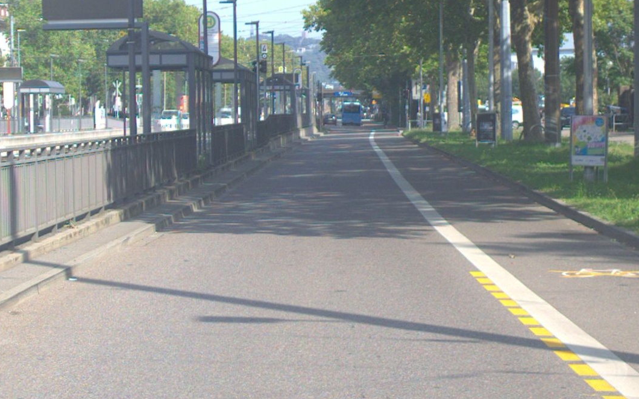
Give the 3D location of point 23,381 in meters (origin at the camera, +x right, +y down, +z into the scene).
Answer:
(-1.74, 1.06, 12.12)

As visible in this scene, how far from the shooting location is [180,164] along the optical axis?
3529 centimetres

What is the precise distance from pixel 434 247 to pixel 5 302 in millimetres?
9518

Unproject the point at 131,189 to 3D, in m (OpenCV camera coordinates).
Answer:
(-2.54, -0.13, 27.87)

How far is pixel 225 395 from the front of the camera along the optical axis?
454 inches

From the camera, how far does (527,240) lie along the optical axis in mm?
25659

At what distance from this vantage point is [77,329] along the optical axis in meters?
14.9

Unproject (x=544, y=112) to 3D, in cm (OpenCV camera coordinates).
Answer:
(761, -294, 7033)

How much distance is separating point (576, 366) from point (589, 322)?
2763mm

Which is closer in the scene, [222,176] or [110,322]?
[110,322]

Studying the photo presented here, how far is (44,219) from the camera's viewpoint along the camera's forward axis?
20.2 m

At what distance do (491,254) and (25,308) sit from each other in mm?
8865

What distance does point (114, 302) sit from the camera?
17.1m

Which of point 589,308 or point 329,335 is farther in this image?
point 589,308

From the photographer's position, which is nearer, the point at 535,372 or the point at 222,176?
the point at 535,372

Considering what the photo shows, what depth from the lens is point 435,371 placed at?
1297 cm

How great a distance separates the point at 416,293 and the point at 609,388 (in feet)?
20.6

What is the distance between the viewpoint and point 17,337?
14214 millimetres

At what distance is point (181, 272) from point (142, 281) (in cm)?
105

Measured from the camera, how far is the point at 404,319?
16128 mm

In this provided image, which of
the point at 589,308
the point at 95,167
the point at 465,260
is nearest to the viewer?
the point at 589,308

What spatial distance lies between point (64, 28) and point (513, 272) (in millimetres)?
15262

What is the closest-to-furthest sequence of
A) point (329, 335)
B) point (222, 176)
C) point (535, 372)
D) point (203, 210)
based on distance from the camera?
point (535, 372) < point (329, 335) < point (203, 210) < point (222, 176)
